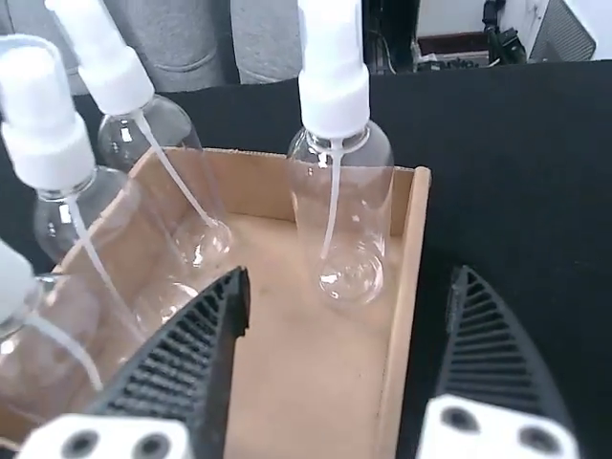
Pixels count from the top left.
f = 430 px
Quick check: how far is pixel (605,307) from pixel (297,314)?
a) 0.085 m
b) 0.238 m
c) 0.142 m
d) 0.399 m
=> c
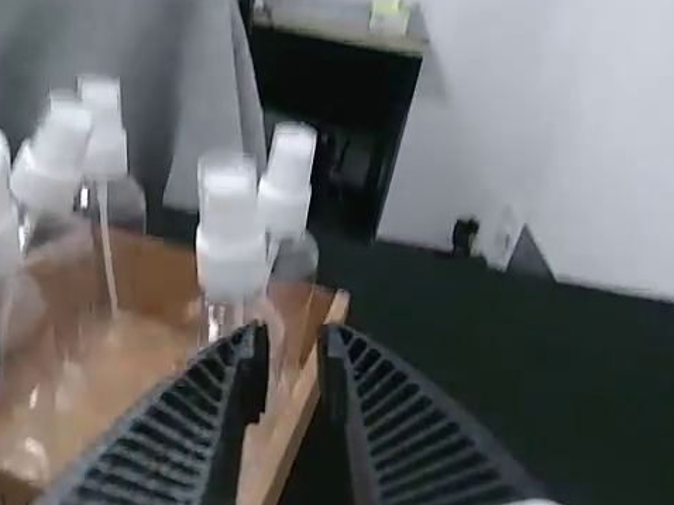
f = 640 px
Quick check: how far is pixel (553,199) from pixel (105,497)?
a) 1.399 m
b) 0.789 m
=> a
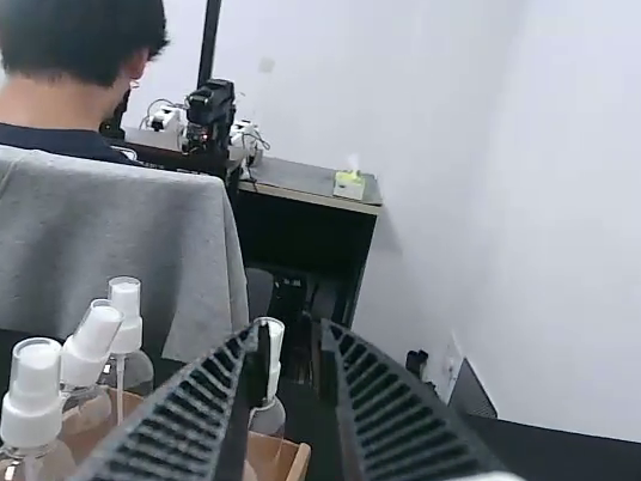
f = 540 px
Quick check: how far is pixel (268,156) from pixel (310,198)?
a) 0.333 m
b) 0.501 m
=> b
